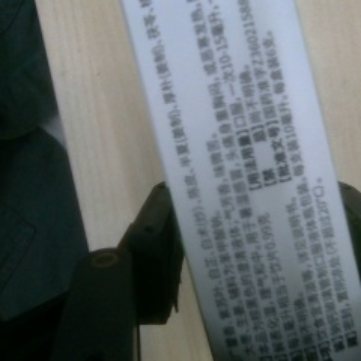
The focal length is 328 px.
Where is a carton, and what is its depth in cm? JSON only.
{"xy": [241, 151], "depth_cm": 5.4}
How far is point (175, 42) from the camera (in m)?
0.053
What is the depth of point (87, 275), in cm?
6.5
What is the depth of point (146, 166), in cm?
14.6
